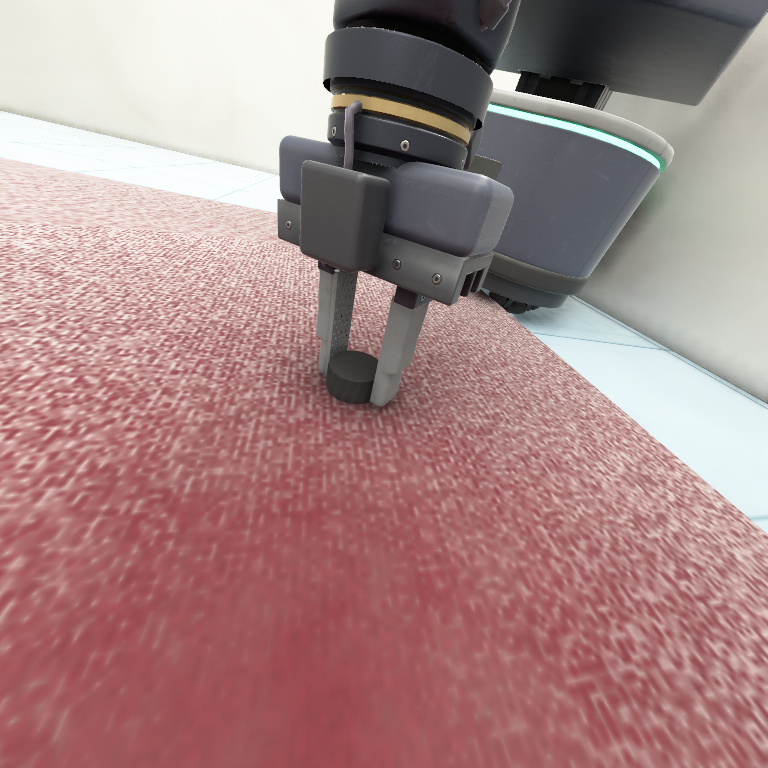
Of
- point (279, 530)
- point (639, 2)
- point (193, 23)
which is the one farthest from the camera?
point (193, 23)

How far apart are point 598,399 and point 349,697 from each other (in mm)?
294

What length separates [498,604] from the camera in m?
0.117

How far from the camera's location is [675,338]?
0.527 metres

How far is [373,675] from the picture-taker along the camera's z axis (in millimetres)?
93

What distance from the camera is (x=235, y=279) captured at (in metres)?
0.321

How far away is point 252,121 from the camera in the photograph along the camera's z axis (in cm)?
160.8

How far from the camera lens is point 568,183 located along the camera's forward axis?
350 millimetres

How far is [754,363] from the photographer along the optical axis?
43.1 centimetres

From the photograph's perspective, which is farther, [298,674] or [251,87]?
[251,87]

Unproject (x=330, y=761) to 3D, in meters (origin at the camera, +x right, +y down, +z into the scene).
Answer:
(-0.015, 0.102, 0.078)

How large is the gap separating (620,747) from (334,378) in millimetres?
188

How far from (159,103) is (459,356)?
7.461 ft

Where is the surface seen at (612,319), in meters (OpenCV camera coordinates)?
(0.497, -0.140, 0.626)

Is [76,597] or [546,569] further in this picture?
[546,569]

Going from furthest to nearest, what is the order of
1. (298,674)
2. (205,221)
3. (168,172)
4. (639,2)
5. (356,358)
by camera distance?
(168,172) → (205,221) → (639,2) → (356,358) → (298,674)

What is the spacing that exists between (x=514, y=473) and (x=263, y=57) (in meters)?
2.268

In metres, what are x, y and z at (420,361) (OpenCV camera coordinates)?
(0.033, -0.020, 0.261)

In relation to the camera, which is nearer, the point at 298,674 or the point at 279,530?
the point at 298,674

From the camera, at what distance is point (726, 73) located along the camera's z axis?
0.482 metres

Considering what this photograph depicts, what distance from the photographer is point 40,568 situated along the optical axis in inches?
3.82

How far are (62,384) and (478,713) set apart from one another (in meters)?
0.242

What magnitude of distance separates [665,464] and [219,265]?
1.548 ft
